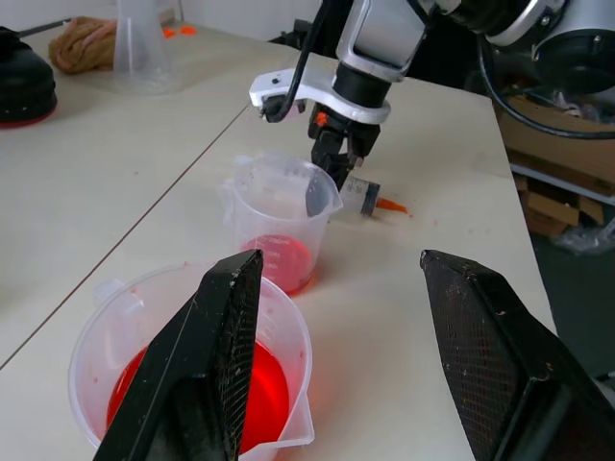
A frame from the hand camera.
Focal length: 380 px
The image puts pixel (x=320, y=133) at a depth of 32.5 cm.
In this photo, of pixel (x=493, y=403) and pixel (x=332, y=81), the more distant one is pixel (x=332, y=81).
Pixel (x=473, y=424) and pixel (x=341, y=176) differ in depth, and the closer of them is pixel (x=473, y=424).
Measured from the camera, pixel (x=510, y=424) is 6.1 cm away.
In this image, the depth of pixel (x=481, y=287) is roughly 7.3 cm.
